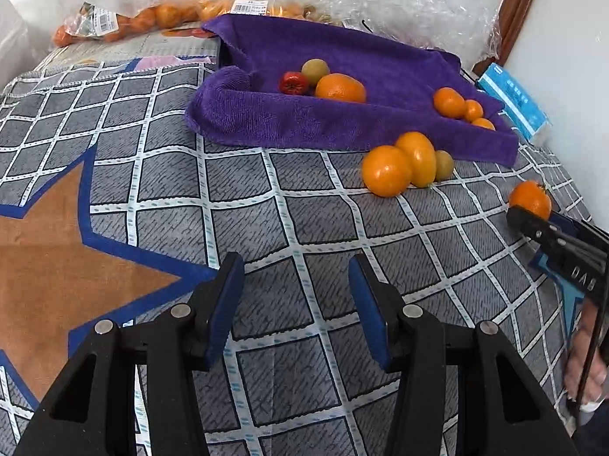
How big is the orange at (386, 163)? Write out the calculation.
Actual size ≈ 3.3 cm
Opposite edges: (386, 145), (386, 197)
Size in the image = 197 - 145 = 52 px
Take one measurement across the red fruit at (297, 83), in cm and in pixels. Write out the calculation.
Actual size ≈ 2.4 cm
Opposite edges: (279, 83), (309, 83)
Size in the image = 309 - 279 = 30 px
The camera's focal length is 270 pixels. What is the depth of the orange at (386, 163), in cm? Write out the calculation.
Depth = focal length * actual size / size in the image = 270 * 3.3 / 52 = 17.1 cm
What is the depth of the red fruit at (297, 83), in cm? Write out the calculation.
Depth = focal length * actual size / size in the image = 270 * 2.4 / 30 = 21.6 cm
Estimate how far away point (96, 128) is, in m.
0.157
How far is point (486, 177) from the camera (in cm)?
21.8
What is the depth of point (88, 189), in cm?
12.1
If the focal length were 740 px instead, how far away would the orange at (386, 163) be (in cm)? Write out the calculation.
Depth = focal length * actual size / size in the image = 740 * 3.3 / 52 = 47.0 cm
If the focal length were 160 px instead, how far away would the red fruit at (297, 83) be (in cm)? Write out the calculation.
Depth = focal length * actual size / size in the image = 160 * 2.4 / 30 = 12.8 cm
